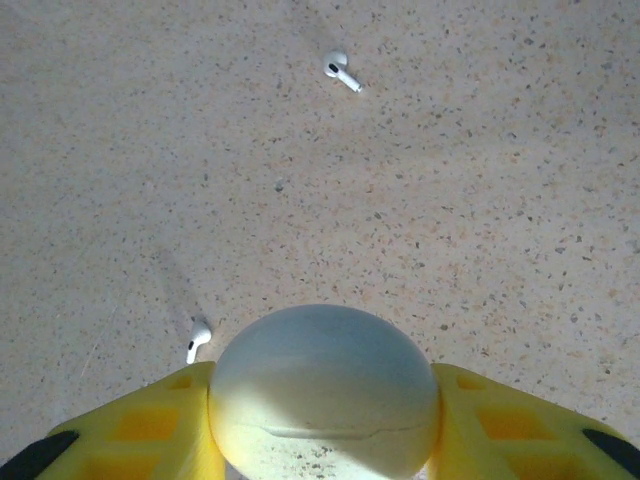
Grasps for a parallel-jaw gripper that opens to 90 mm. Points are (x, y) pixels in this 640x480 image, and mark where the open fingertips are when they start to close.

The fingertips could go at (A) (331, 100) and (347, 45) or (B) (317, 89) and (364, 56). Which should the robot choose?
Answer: B

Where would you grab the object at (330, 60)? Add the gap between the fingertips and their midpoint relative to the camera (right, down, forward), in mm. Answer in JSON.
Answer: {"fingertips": [[318, 92], [364, 58]], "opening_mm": 35, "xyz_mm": [12, -108, 250]}

